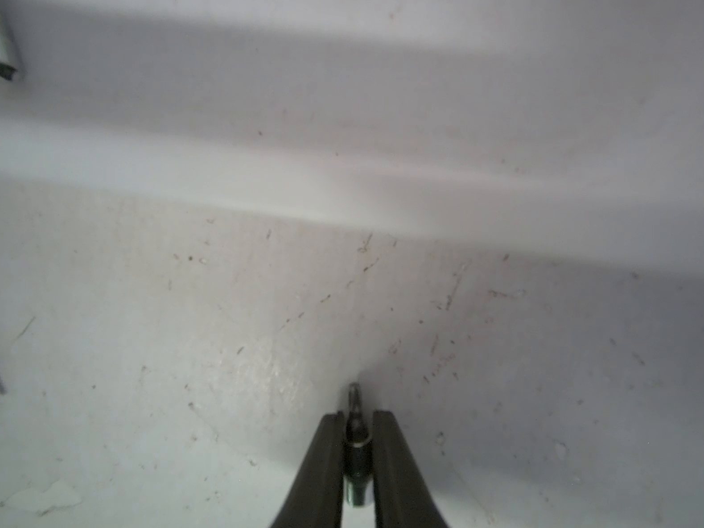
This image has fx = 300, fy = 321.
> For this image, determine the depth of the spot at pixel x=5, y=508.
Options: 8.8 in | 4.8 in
4.8 in
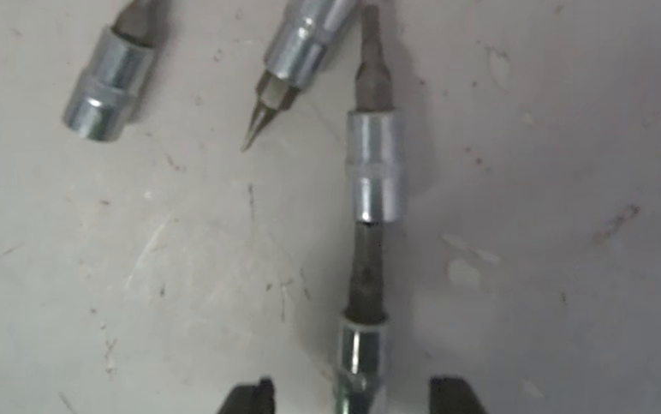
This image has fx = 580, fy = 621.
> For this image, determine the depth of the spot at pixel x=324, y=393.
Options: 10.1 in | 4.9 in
4.9 in
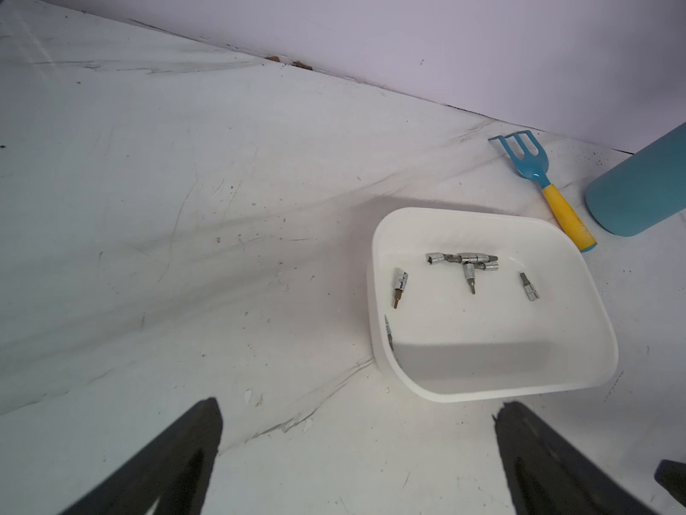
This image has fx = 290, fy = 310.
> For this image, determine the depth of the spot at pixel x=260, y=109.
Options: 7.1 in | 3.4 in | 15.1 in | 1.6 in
15.1 in
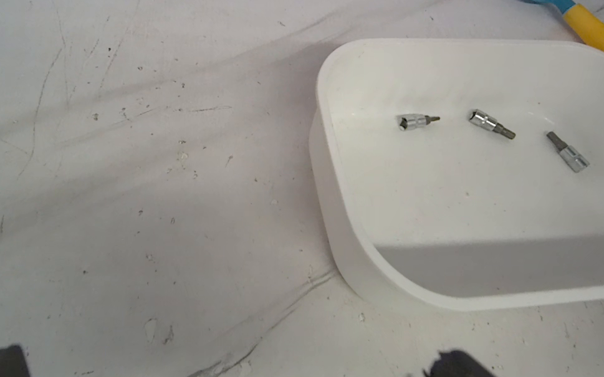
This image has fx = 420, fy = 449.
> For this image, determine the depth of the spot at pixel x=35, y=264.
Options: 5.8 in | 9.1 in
9.1 in
